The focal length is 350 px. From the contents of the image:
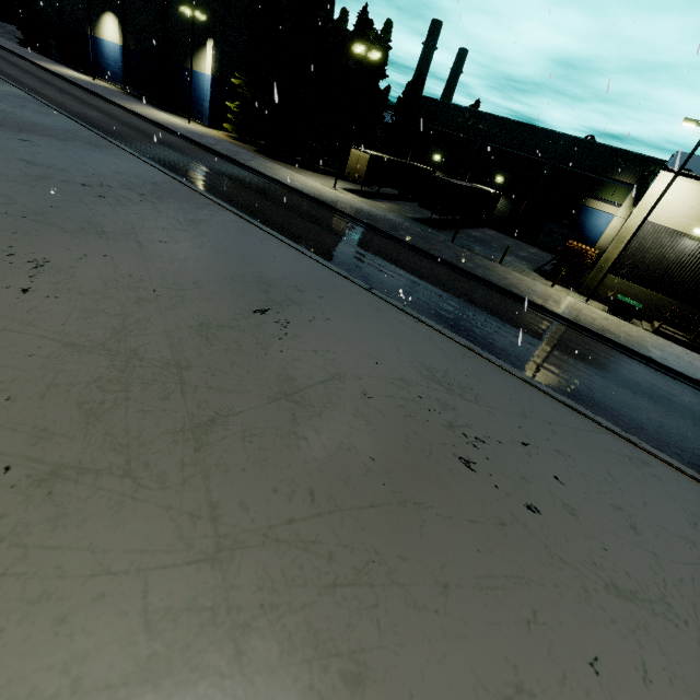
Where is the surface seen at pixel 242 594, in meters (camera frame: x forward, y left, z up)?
(0.61, 0.19, -0.42)

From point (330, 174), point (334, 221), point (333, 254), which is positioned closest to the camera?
point (333, 254)

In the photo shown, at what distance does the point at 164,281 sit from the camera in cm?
140

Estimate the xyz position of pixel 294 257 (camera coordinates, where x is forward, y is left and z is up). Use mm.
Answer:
(2043, 322, 539)

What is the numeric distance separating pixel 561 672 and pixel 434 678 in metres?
0.26

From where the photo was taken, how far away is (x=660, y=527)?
104 cm

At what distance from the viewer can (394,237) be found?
2192cm

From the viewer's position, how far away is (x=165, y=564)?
2.01ft

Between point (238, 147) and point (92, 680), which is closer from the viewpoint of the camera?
point (92, 680)

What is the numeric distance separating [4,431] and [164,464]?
0.32 m

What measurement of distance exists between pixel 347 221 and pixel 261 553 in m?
23.7

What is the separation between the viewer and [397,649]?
61 centimetres

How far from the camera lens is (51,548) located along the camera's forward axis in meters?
0.59

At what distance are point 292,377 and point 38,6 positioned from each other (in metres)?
97.1

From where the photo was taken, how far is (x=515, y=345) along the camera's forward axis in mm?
13477

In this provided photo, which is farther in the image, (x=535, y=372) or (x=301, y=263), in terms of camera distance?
(x=535, y=372)

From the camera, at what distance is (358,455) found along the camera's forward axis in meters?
0.94

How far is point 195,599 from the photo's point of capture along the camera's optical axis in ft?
1.91

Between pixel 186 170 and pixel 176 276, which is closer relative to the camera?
pixel 176 276

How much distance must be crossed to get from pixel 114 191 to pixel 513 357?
41.7 ft

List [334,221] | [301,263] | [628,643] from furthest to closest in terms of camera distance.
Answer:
[334,221]
[301,263]
[628,643]

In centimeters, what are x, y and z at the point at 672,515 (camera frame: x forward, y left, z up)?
(110, -102, -52)

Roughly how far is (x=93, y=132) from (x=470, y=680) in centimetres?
449
